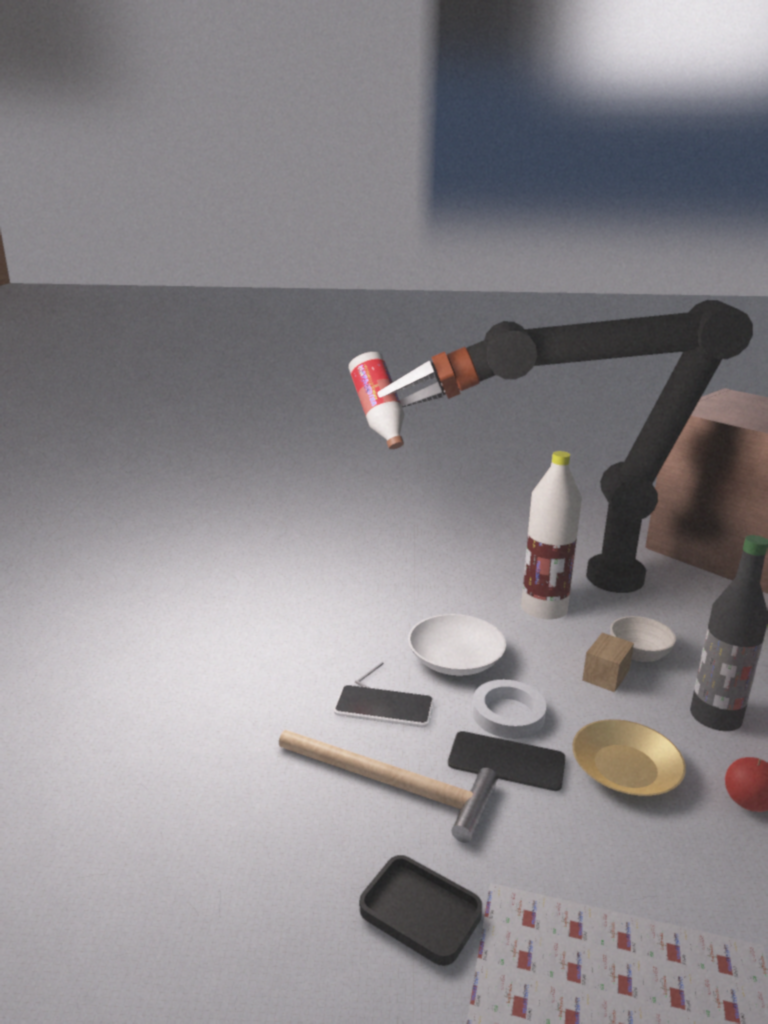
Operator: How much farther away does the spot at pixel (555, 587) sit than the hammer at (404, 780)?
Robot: 382 mm
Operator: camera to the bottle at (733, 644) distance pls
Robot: 1090 mm
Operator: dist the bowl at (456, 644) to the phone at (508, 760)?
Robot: 296 mm
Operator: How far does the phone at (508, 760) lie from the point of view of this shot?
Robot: 1074 mm
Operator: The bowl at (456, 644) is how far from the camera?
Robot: 1343 mm
